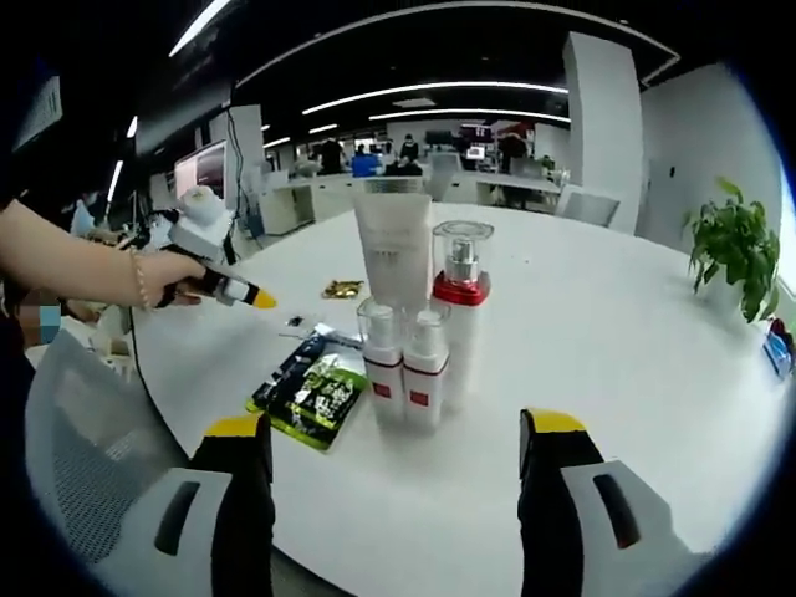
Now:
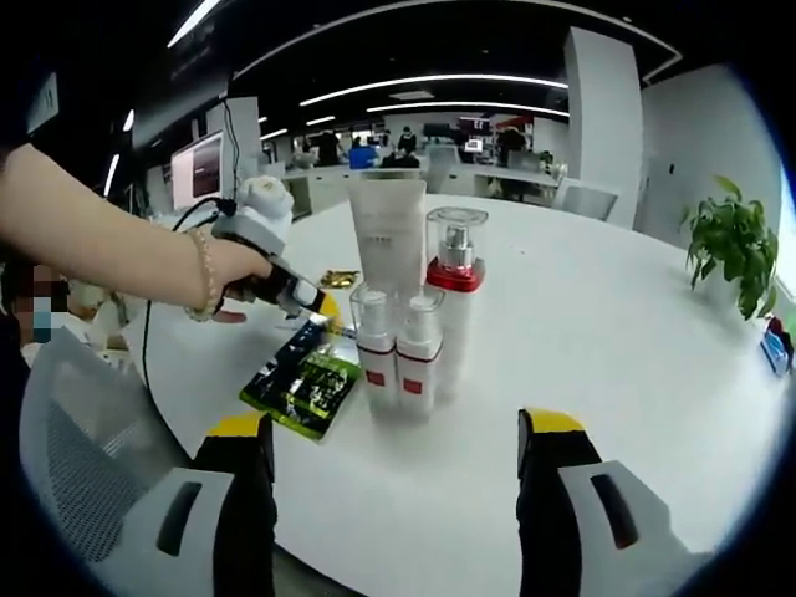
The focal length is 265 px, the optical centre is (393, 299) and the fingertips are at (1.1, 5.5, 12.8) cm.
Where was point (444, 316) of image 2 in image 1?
[451, 330]
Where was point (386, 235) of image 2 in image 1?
[392, 250]
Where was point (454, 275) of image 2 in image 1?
[460, 289]
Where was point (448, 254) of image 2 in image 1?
[454, 268]
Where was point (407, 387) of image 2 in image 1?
[413, 399]
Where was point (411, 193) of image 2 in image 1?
[416, 207]
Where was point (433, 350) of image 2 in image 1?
[439, 363]
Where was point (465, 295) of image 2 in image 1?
[471, 309]
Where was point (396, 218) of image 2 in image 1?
[402, 232]
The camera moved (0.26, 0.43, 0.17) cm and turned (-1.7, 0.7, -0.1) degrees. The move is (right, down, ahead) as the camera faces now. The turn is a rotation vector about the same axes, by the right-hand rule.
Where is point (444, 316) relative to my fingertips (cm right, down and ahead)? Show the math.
In image 1: (451, 330)
Lens distortion: small
Without the rotation = (451, 330) rotated by (1.7, -0.7, 0.1) degrees = (447, 322)
Parallax in y = 322 - 316 = 6 px, too small to triangulate
Depth ≈ 18.3 cm
Right of the camera = (x - centre x) × depth / focal length = (444 - 393) × 18.3 / 265 = 3.5 cm
Down from the camera = (y - centre y) × depth / focal length = (316 - 299) × 18.3 / 265 = 1.2 cm
Offset = (right, down, depth) - fingertips = (3.5, 1.2, 18.3) - (1.1, 5.5, 12.8) = (2.4, -4.3, 5.5) cm
Would the fingertips close on that exact spot? no
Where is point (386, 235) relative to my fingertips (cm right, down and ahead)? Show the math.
In image 1: (392, 250)
Lens distortion: small
Without the rotation = (392, 250) rotated by (1.7, -0.7, 0.1) degrees = (389, 242)
Parallax in y = 242 - 235 = 7 px, too small to triangulate
Depth ≈ 19.0 cm
Right of the camera = (x - centre x) × depth / focal length = (386 - 393) × 19.0 / 265 = -0.5 cm
Down from the camera = (y - centre y) × depth / focal length = (235 - 299) × 19.0 / 265 = -4.6 cm
Offset = (right, down, depth) - fingertips = (-0.5, -4.6, 19.0) - (1.1, 5.5, 12.8) = (-1.6, -10.1, 6.2) cm
Would the fingertips close on that exact spot? no
